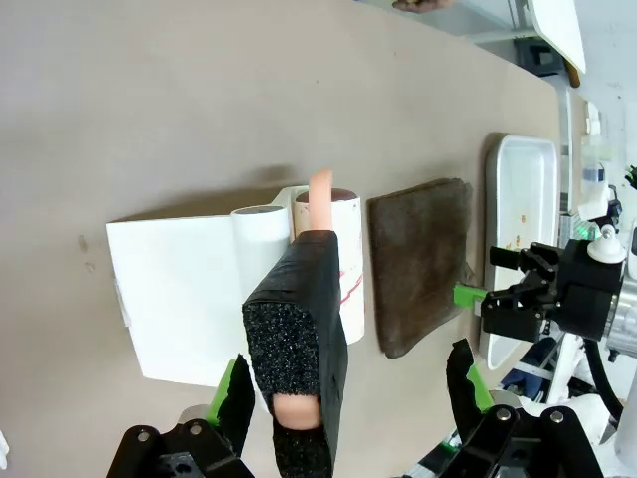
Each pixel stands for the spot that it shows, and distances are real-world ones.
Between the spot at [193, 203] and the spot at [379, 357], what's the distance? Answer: 0.249 m.
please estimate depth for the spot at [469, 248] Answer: 0.446 m.
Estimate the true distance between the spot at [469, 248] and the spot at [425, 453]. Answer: 0.329 m.
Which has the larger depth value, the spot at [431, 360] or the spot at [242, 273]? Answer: The spot at [431, 360].
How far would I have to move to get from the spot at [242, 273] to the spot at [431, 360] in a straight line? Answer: 0.352 m.
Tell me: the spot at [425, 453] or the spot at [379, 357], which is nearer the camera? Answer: The spot at [379, 357].
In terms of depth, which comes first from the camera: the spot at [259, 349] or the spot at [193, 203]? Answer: The spot at [259, 349].
